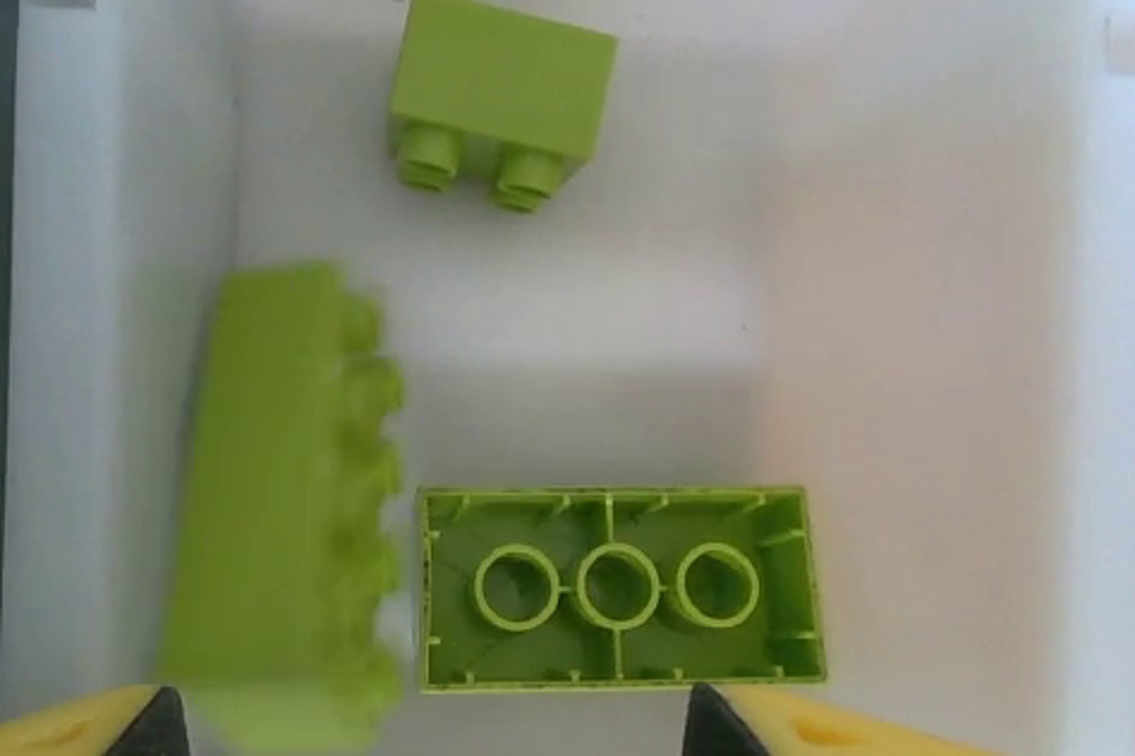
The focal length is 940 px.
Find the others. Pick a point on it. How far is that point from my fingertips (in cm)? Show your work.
Where the fingertips would meet: at (437, 736), depth ≈ 9.3 cm
Others: at (616, 584), depth ≈ 15.1 cm
Forward = object depth - fingertip depth = 15.1 - 9.3 = 5.8 cm
Right of the fingertips ≈ 2.9 cm
Down from the fingertips ≈ -0.2 cm
Distance = sqrt(forward^2 + right^2 + down^2) = sqrt(5.8^2 + 2.9^2 + (-0.2)^2) = 6.5 cm
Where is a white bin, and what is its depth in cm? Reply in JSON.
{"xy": [923, 283], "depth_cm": 12.7}
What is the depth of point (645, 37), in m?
0.164
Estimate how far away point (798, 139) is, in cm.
16.4
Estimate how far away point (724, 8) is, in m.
0.151
